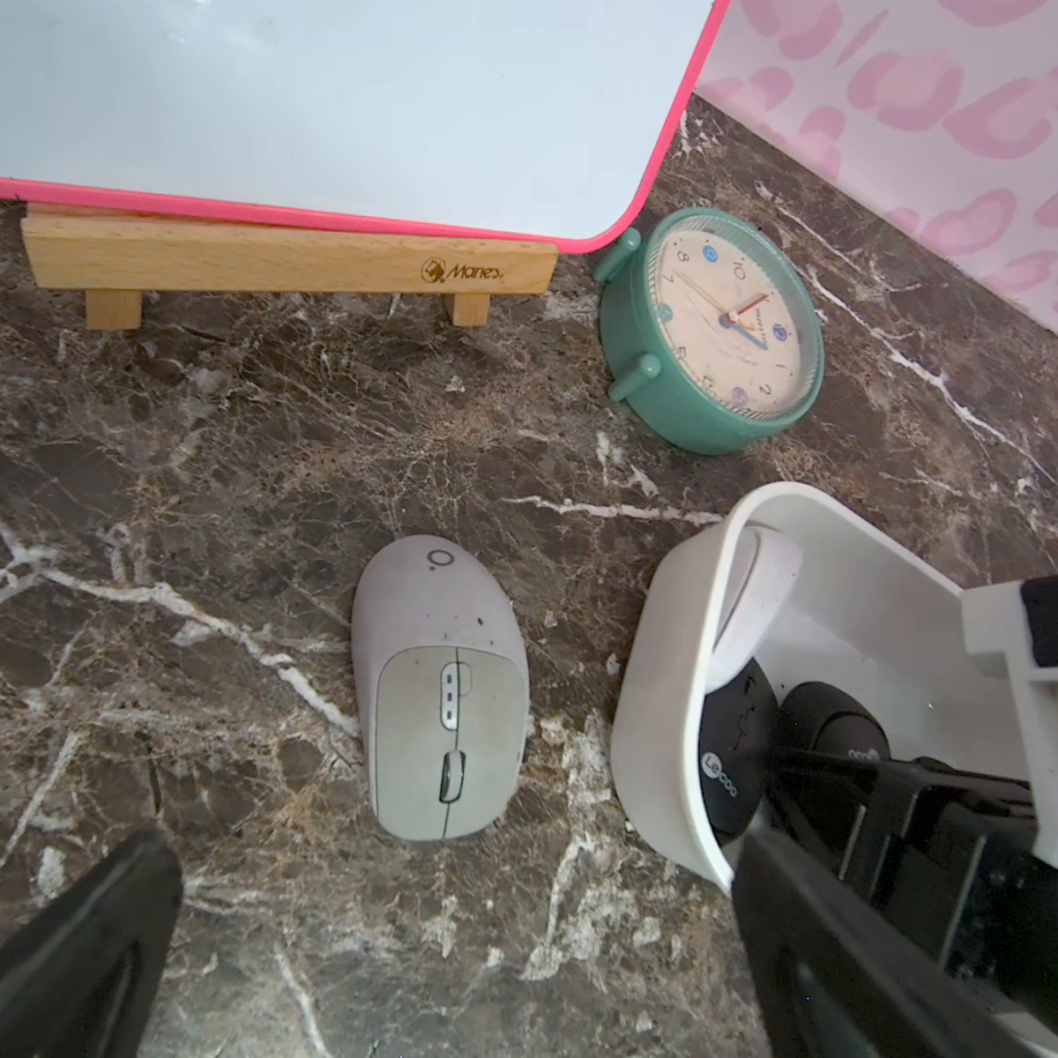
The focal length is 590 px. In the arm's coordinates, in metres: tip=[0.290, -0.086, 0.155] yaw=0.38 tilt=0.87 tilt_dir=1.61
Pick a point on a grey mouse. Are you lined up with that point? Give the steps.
Grey mouse: at (436, 637)
Where the gripper would land if lowered straight down: (314, 800)
Error right in the picture ≈ 0.033 m
Error up in the picture ≈ 0.053 m
Picture right, in the arm's axes = (cos(yaw), sin(yaw)) = (cos(0.38), sin(0.38)) = (0.929, 0.371)
Picture up, in the arm's axes = (-sin(yaw), cos(yaw)) = (-0.371, 0.929)
Move = error right × picture right + error up × picture up = 0.033 × (0.929, 0.371) + 0.053 × (-0.371, 0.929) = (0.011, 0.061) m
New position = tip + move = (0.290, -0.086) + (0.011, 0.061) = (0.301, -0.025) m
Length of the move = √(0.011² + 0.061²) = 0.062 m
Lined up (within 0.02 m)? 0.062 ≥ 0.02, so no
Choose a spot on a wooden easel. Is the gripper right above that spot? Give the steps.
Wooden easel: at (114, 255)
Where the gripper would land if lowered straight down: (314, 800)
Error right in the picture ≈ -0.084 m
Error up in the picture ≈ 0.156 m
Picture right, in the arm's axes = (cos(yaw), sin(yaw)) = (cos(0.38), sin(0.38)) = (0.929, 0.371)
Picture up, in the arm's axes = (-sin(yaw), cos(yaw)) = (-0.371, 0.929)
Move = error right × picture right + error up × picture up = -0.084 × (0.929, 0.371) + 0.156 × (-0.371, 0.929) = (-0.136, 0.114) m
New position = tip + move = (0.290, -0.086) + (-0.136, 0.114) = (0.154, 0.028) m
Length of the move = √((-0.136)² + 0.114²) = 0.177 m
Lined up (within 0.02 m)? 0.177 ≥ 0.02, so no
